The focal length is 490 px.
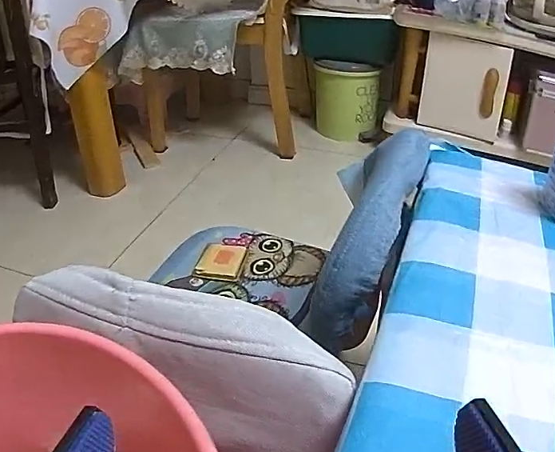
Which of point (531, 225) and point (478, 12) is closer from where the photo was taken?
point (531, 225)

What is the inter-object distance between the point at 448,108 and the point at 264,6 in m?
0.590

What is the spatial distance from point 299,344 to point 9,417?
16.6 cm

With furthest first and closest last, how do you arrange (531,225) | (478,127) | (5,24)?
1. (478,127)
2. (5,24)
3. (531,225)

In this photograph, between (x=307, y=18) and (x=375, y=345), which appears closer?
(x=375, y=345)

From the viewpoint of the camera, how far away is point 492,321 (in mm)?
283

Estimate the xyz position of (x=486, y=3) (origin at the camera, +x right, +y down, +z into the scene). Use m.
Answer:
(0.558, -0.616, 1.148)

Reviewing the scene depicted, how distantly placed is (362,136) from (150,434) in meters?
1.460

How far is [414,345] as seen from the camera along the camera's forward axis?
26.8 cm

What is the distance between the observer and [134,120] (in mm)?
1559

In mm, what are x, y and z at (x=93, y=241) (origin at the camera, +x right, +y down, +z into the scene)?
(-456, 31, 1153)

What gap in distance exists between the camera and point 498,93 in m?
1.253

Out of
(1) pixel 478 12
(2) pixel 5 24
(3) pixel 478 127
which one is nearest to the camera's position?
(2) pixel 5 24

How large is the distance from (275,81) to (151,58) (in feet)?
1.181

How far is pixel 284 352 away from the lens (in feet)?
0.852

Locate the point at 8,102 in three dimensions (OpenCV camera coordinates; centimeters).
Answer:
(-87.9, -42.5, 140.6)

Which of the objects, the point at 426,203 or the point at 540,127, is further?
the point at 540,127

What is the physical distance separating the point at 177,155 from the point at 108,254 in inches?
19.50

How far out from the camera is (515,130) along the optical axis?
1330 mm

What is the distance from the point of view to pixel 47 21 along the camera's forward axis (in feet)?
3.123

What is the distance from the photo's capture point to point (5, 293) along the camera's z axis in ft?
3.278

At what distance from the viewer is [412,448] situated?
21.2 cm

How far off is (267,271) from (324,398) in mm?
370
